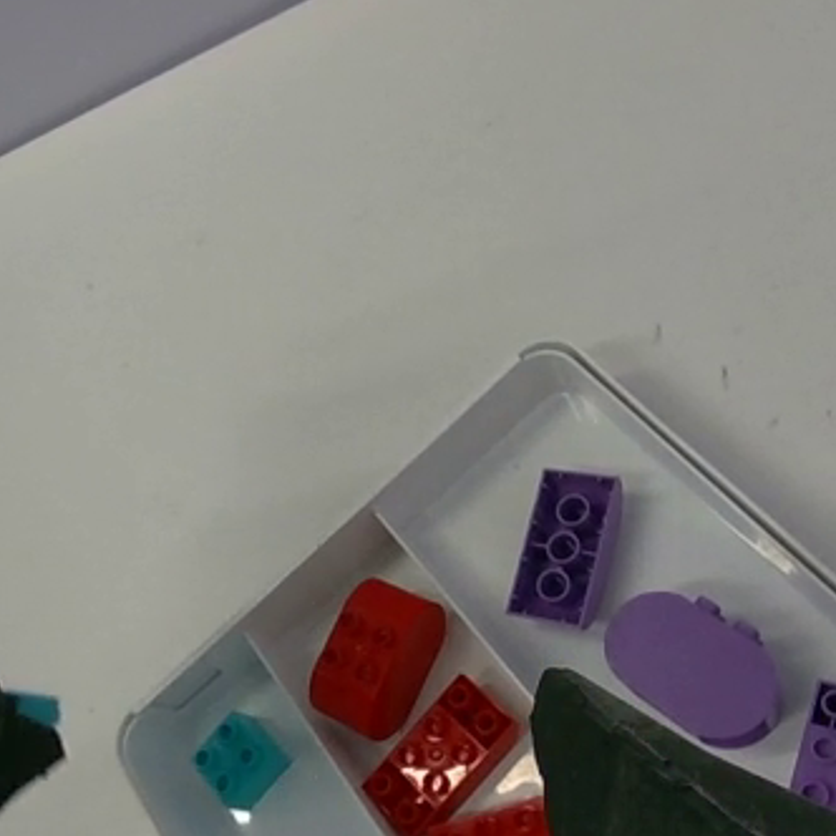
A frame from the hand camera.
<question>Of the small teal cube at (240, 761) and the purple brick at (570, 542), how many sit further left in the photo than the purple brick at (570, 542): none or one?</question>
<answer>One</answer>
<question>For a loop over y counting down from height-1 in top-left-origin pixel coordinates, which is reached first, the purple brick at (570, 542) or the small teal cube at (240, 761)?</question>
<answer>The small teal cube</answer>
<question>From the camera's view, would pushing the purple brick at (570, 542) on its left side make it slide toward the small teal cube at (240, 761)?</question>
<answer>No</answer>
